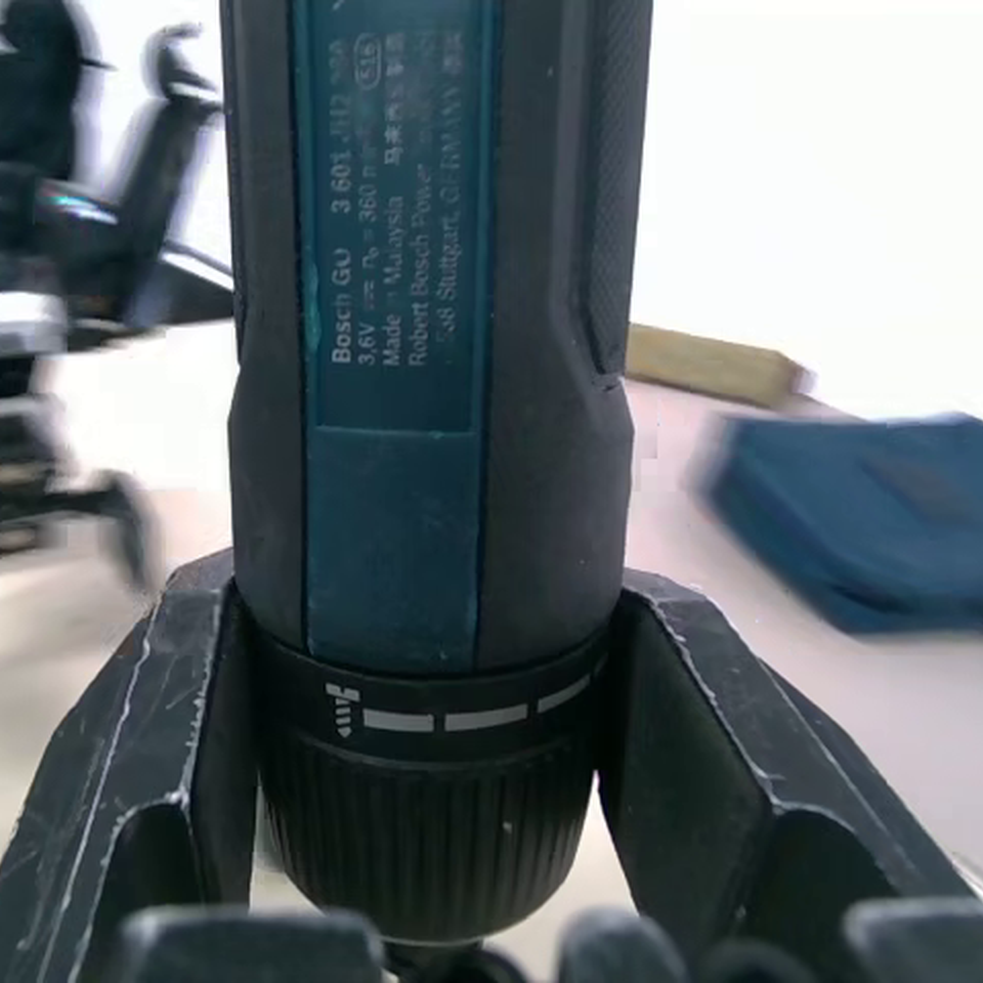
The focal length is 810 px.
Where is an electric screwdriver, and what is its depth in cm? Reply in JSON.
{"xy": [433, 420], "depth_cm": 6.3}
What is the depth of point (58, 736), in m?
0.06
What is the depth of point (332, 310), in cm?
6.2
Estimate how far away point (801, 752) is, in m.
0.06
